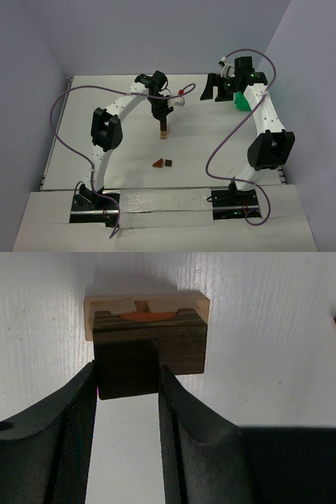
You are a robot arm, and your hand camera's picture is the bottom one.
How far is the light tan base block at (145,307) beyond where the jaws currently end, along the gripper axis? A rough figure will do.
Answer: 0.06 m
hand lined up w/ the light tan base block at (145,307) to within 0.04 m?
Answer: Yep
